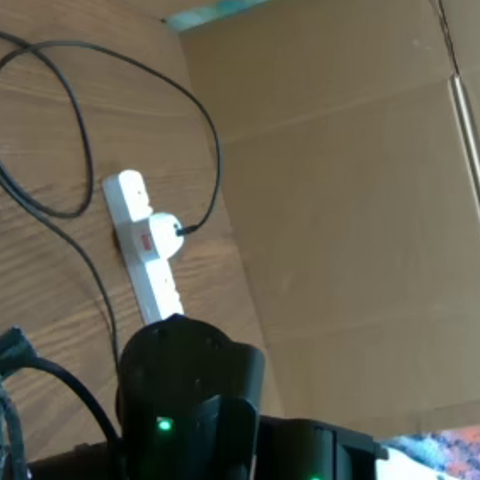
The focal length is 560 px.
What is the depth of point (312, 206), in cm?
99.7
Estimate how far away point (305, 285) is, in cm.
101.8
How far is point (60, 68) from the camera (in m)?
0.591
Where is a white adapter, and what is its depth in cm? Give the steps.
Position in the image: (147, 230)
Edges: (123, 251), (178, 234)
Size in the image = √((178 − 123)² + (251 − 234)²) = 58 px
Actual size ≈ 6.4 cm
Depth = focal length × actual size / size in the image = 560 × 6.4 / 58 = 61.8 cm
